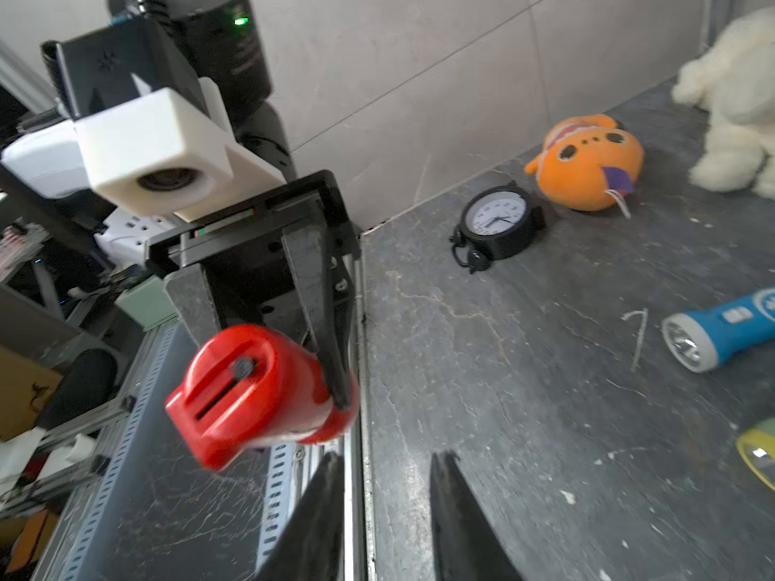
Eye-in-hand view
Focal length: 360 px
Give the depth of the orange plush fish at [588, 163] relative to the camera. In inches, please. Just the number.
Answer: 16.7
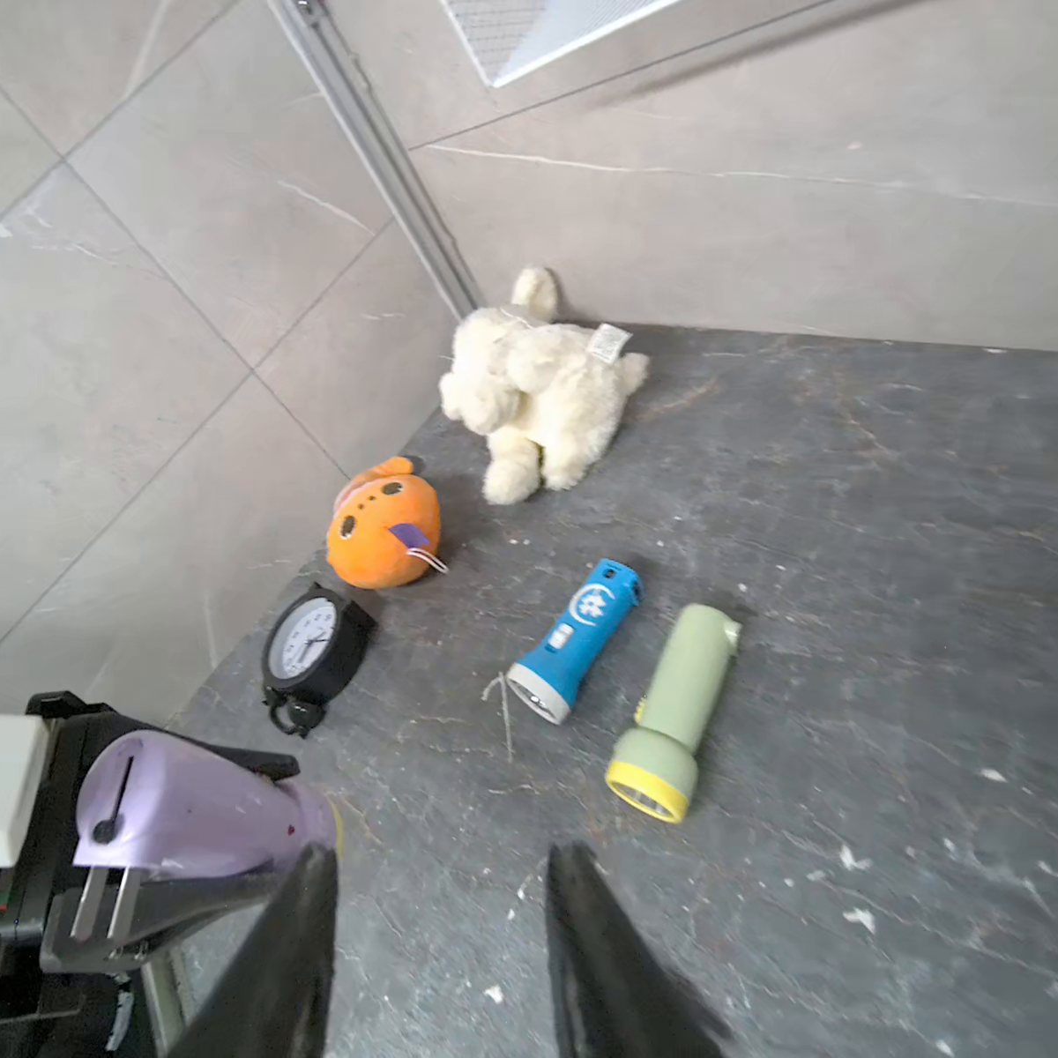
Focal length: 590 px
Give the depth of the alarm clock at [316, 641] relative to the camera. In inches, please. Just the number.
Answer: 22.6
